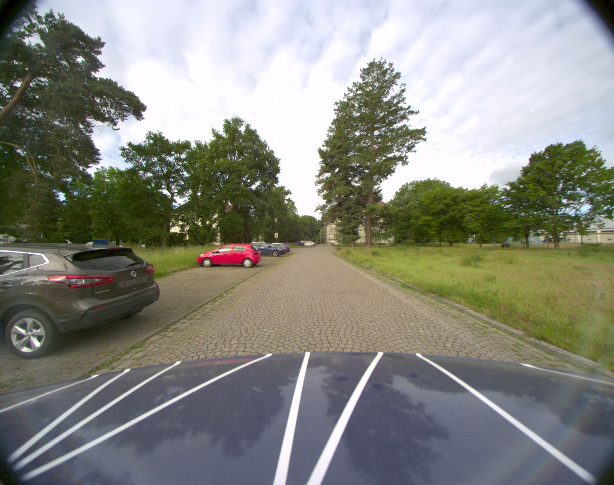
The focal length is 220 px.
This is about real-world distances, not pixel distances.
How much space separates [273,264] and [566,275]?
1529 cm

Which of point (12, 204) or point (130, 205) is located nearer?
point (12, 204)

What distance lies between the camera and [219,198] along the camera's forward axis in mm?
41152

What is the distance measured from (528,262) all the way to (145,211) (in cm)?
3956

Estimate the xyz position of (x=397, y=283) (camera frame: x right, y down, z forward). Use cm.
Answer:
(349, 149, 840)

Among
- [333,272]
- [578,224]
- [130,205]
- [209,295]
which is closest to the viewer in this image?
[209,295]

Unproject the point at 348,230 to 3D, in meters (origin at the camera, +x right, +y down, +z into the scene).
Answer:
(6.43, -2.26, 34.78)

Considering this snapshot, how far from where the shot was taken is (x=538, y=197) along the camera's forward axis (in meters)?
22.9

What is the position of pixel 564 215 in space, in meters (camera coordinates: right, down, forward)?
(27.40, -3.15, 23.03)

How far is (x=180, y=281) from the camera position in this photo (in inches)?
366

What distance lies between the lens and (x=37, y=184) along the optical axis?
17206 millimetres

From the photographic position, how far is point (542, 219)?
26.4 meters

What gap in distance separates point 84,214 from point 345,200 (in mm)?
48668

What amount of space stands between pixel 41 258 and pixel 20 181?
24374 millimetres

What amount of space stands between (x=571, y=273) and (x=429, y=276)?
6.71m

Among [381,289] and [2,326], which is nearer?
[2,326]

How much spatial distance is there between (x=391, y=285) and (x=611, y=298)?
5.68 metres

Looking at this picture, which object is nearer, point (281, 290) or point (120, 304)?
point (120, 304)

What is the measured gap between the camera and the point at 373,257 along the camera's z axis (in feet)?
58.1

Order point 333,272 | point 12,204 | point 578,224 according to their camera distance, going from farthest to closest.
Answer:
point 578,224 > point 12,204 > point 333,272

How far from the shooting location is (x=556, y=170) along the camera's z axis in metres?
21.0

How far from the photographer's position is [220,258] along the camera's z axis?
13.2m

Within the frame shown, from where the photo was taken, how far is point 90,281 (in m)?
3.31
